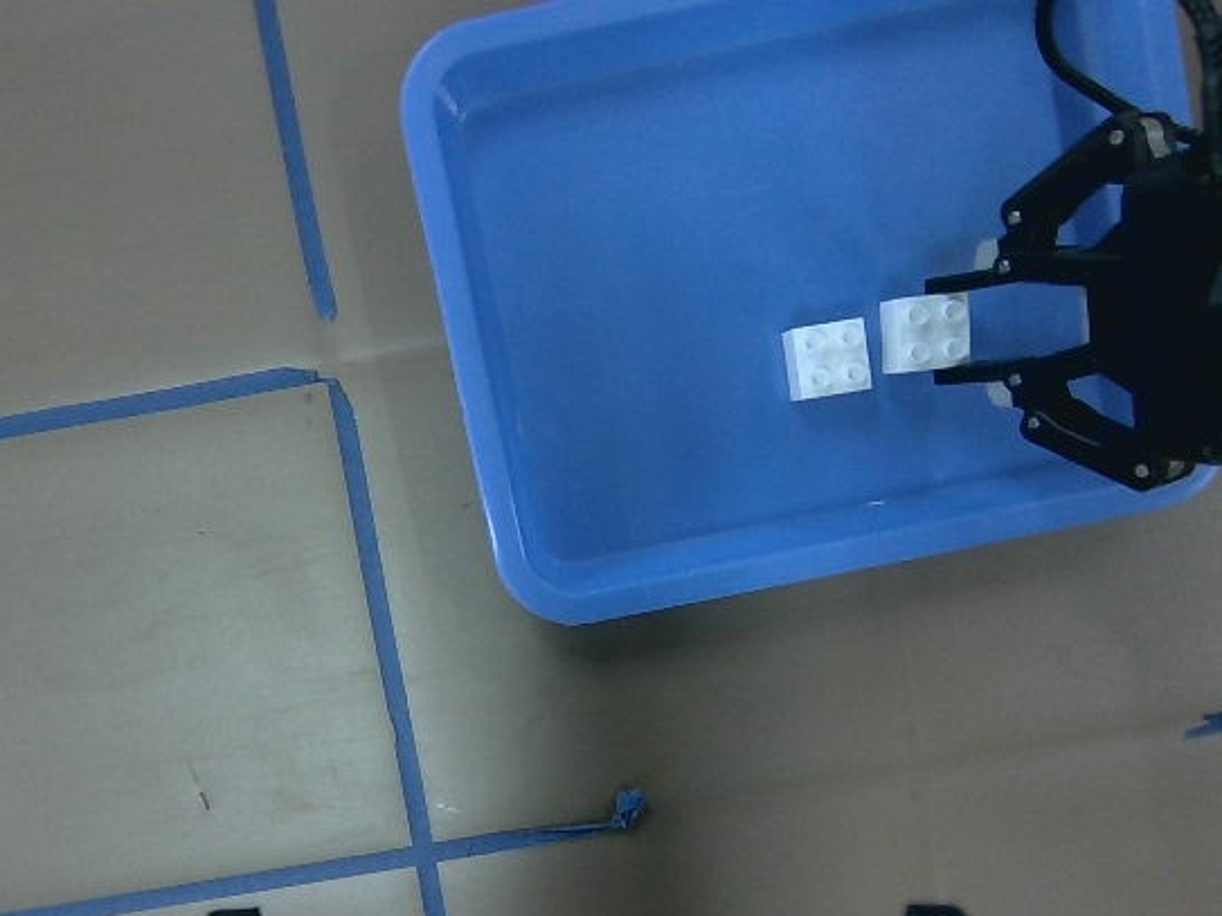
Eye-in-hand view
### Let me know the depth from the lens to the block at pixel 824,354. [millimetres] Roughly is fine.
The block at pixel 824,354 has a depth from the camera of 468mm.

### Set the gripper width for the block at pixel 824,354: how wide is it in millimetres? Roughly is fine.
From the image, the width of the block at pixel 824,354 is estimated at 37mm.

